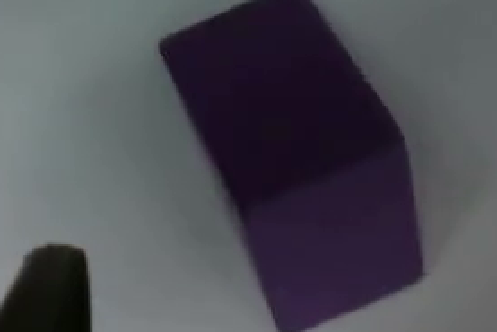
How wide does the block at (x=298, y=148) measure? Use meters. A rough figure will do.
The block at (x=298, y=148) is approximately 0.03 meters in width.
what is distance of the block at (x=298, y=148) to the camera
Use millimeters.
The distance between the lens and the block at (x=298, y=148) is 175 millimeters.
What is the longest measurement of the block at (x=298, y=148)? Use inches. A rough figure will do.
From one end to the other, the block at (x=298, y=148) is roughly 2 inches.
